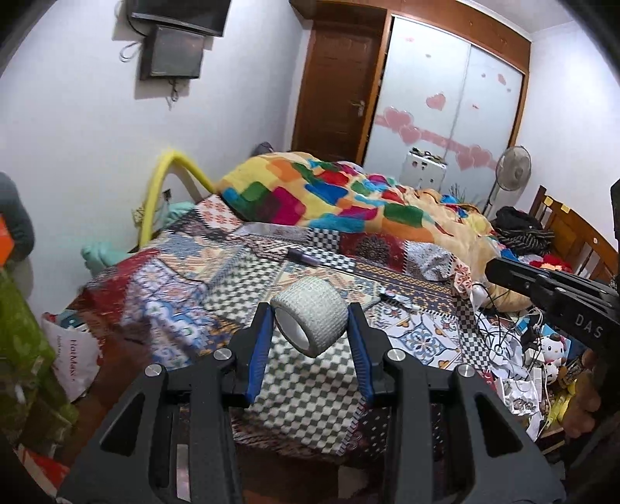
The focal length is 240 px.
Which one is more distant from the lens: the point at <243, 358> or the point at <361, 438>?
the point at <361, 438>

what depth is the point at <154, 85> at
Use cm.
79.2 centimeters

What's the z-distance of the point at <350, 358> from the camera? Use cm.
38.9 centimeters

Give me the direct distance from the point at <361, 438> to the point at <339, 150>. Use cm.
292.5 centimeters

Measure the point at <154, 85> to the point at <230, 217>, straight line. Use cm.
87.4 centimeters

Verify: the point at <387, 110> has smaller depth from the camera than the point at <339, 150>. Yes or no?
yes

From the camera, how far is the point at <230, 217>? Use cm.
83.1 centimeters

Measure the straight-line distance from the point at <350, 358> to the point at <243, 358>. Use cm.
36.1 centimeters

